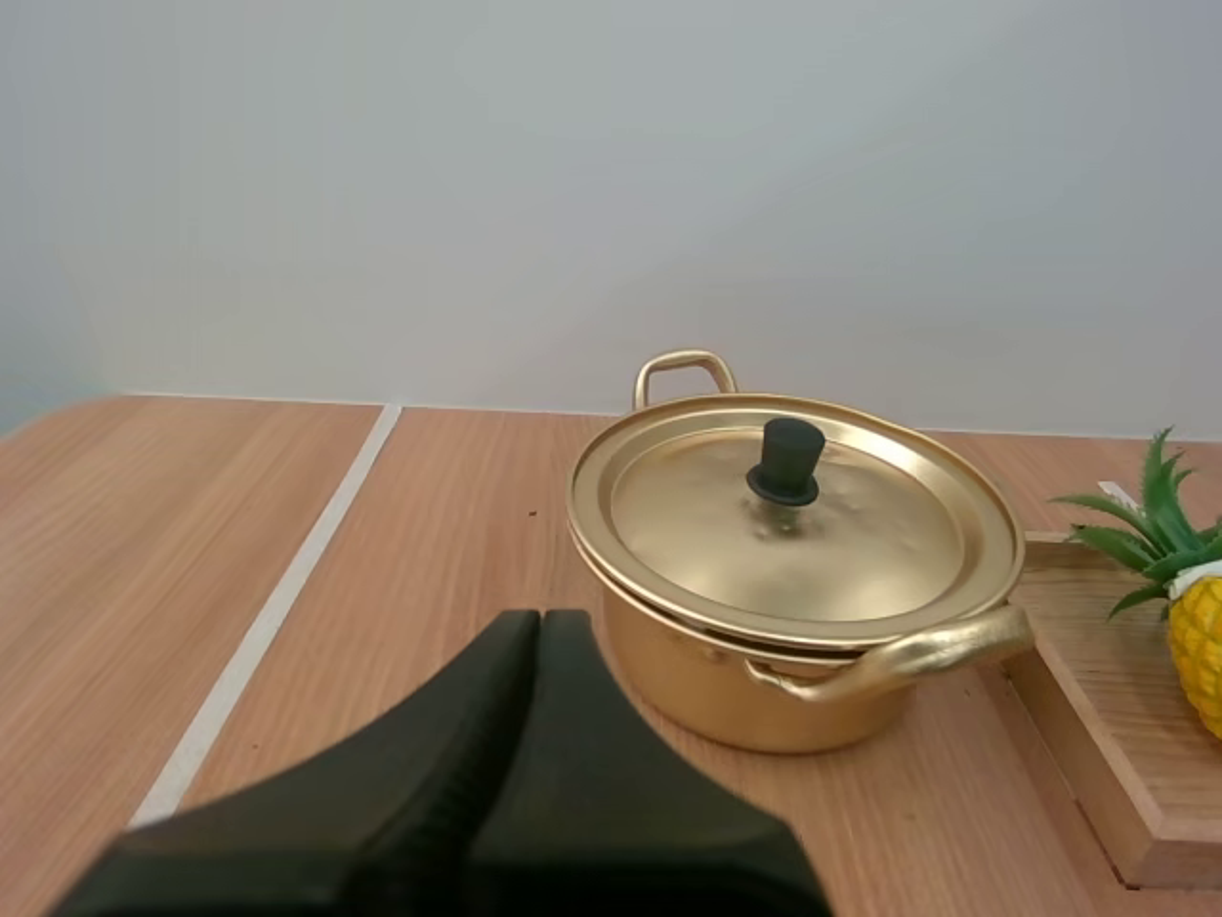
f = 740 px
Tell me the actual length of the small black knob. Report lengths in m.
Roughly 0.032 m.

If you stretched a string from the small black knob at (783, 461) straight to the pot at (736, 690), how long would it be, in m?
Straight line: 0.083 m.

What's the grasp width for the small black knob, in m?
About 0.020 m.

